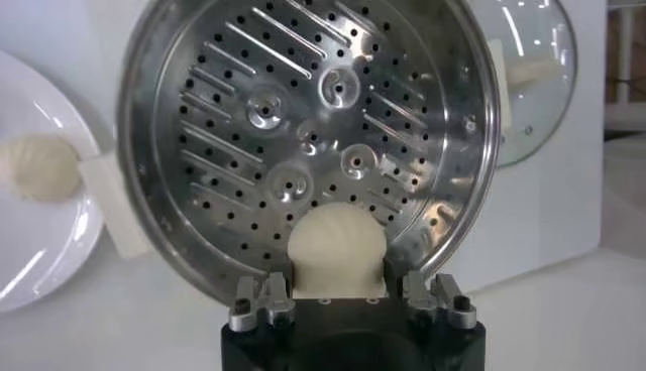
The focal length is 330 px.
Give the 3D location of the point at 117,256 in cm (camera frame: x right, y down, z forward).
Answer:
(-27.5, 8.6, 43.6)

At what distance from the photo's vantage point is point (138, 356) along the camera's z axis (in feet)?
1.536

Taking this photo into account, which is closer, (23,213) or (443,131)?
(443,131)

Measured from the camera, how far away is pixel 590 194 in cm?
60.2

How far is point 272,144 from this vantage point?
31.1 centimetres

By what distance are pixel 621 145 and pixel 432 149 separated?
133.1 centimetres

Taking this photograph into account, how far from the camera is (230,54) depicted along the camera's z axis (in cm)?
28.6

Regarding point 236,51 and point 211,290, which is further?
point 236,51

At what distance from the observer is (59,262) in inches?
15.93

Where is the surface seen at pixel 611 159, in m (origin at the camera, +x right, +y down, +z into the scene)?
(0.963, -0.108, 1.109)

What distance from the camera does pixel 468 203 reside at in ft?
0.980

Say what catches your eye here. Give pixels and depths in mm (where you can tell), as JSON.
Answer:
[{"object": "baozi", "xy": [335, 251]}, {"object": "empty perforated tray", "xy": [304, 131], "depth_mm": 315}]

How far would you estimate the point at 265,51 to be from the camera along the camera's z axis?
0.961ft

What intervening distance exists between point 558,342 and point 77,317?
0.656 meters

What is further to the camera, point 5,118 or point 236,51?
point 5,118

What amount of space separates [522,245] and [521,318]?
5.43 inches

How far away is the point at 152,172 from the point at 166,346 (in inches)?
12.77

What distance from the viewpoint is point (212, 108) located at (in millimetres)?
292
